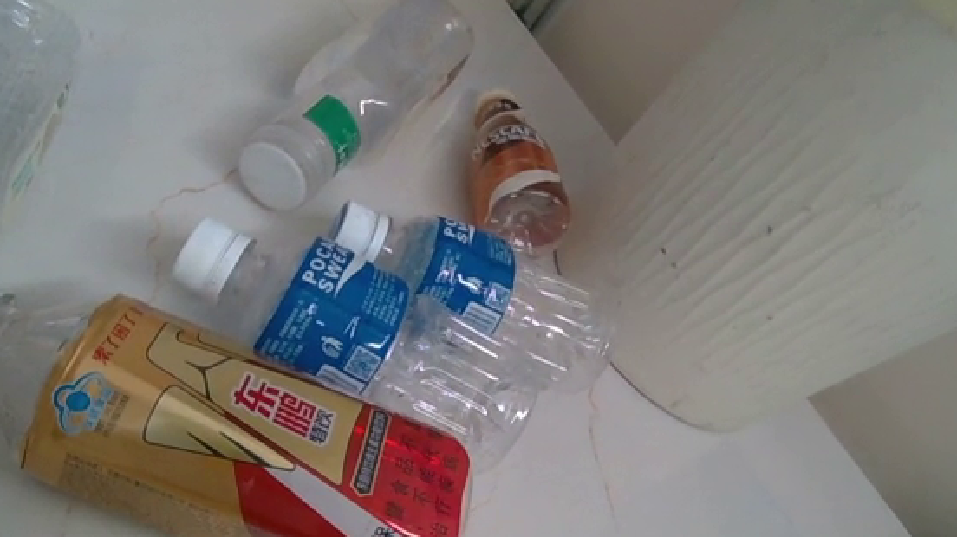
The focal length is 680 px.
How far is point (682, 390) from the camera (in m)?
0.45
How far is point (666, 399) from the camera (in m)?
0.45
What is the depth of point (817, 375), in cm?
41.6
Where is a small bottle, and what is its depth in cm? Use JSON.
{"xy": [520, 198], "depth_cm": 40.6}
